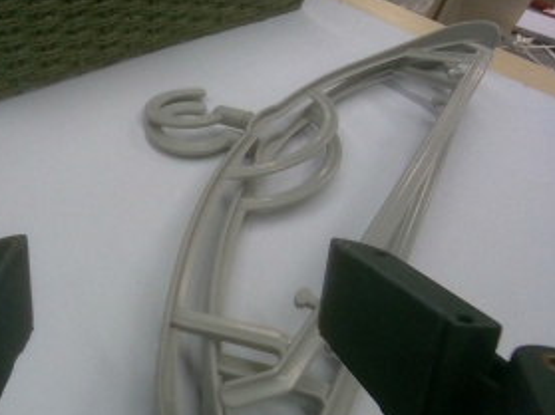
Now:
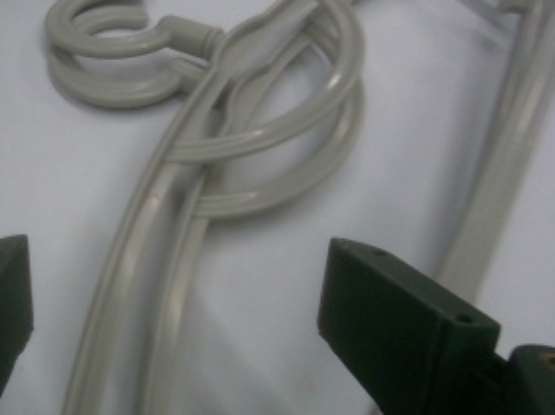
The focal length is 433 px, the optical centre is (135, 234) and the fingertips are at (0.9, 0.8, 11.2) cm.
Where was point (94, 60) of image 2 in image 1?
[174, 130]
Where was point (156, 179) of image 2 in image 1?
[214, 187]
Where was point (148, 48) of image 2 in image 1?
[207, 123]
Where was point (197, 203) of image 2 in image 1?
[238, 202]
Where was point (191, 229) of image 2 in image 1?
[234, 217]
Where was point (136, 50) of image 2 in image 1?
[199, 124]
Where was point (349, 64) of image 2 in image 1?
[329, 126]
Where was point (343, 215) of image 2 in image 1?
[330, 218]
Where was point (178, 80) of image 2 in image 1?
[226, 141]
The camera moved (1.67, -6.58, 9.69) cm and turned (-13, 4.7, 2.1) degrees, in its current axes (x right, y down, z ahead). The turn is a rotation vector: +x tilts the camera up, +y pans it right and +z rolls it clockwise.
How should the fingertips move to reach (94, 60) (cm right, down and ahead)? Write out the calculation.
In image 1: (174, 130)
Lens distortion: small
With the camera's turn undone = (174, 130) rotated by (13, -4.7, -2.1) degrees = (134, 18)
Parallax in y = 18 - 60 = -42 px
Pixels from centre = 18 - 234 = -216 px
Depth = (focal length * move down - pixels from centre * move ahead) / parallax = (433 * (-6.58) - (-216) * 9.69) / (-42) = (-2849.14 - (-2093.04)) / (-42) = -756.1 / (-42) = 18.0 cm
Right of the camera = (x - centre x) * depth / focal length = (94 - 135) * 18.0 / 433 = -1.7 cm
Down from the camera = (y - centre y) * depth / focal length = (60 - 234) * 18.0 / 433 = -7.2 cm
Offset = (right, down, depth) - fingertips = (-1.7, -7.2, 18.0) - (0.9, 0.8, 11.2) = (-2.6, -8.0, 6.8) cm
Between the fingers? no
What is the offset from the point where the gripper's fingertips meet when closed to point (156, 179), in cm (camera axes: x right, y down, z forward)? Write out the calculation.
In image 1: (214, 187)
Lens distortion: small
With the camera's turn undone = (214, 187) rotated by (13, -4.7, -2.1) degrees = (177, 82)
Parallax in y = 82 - 179 = -97 px
Pixels from centre = 82 - 234 = -152 px
Depth = (focal length * move down - pixels from centre * move ahead) / parallax = (433 * (-6.58) - (-152) * 9.69) / (-97) = (-2849.14 - (-1472.88)) / (-97) = -1376.26 / (-97) = 14.2 cm
Right of the camera = (x - centre x) * depth / focal length = (156 - 135) * 14.2 / 433 = 0.7 cm
Down from the camera = (y - centre y) * depth / focal length = (179 - 234) * 14.2 / 433 = -1.8 cm
Offset = (right, down, depth) - fingertips = (0.7, -1.8, 14.2) - (0.9, 0.8, 11.2) = (-0.2, -2.6, 3.0) cm
Between the fingers? no
